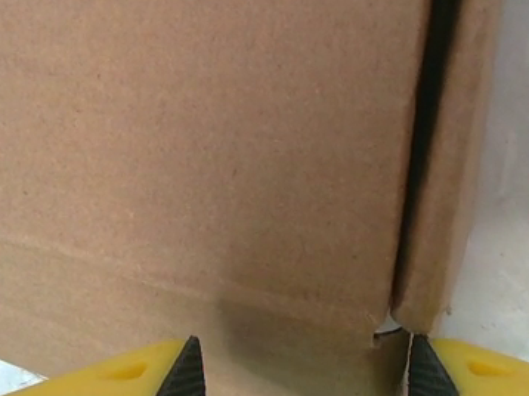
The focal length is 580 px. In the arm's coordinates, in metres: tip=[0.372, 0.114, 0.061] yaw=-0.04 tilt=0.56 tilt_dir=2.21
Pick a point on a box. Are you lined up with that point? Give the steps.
Box: at (160, 68)
Going straight down, the gripper lands at: (339, 334)
Offset right in the picture ≈ -0.039 m
Offset up in the picture ≈ 0.052 m
Picture right, in the arm's axes = (cos(yaw), sin(yaw)) = (cos(-0.04), sin(-0.04)) = (0.999, -0.040)
Picture up, in the arm's axes = (-sin(yaw), cos(yaw)) = (0.040, 0.999)
Move = offset right × picture right + offset up × picture up = -0.039 × (0.999, -0.040) + 0.052 × (0.040, 0.999) = (-0.037, 0.054) m
Goal = tip + move = (0.372, 0.114) + (-0.037, 0.054) = (0.335, 0.168) m
Distance to move = √((-0.037)² + 0.054²) = 0.065 m
Lined up (within 0.02 m)? 0.065 ≥ 0.02, so no
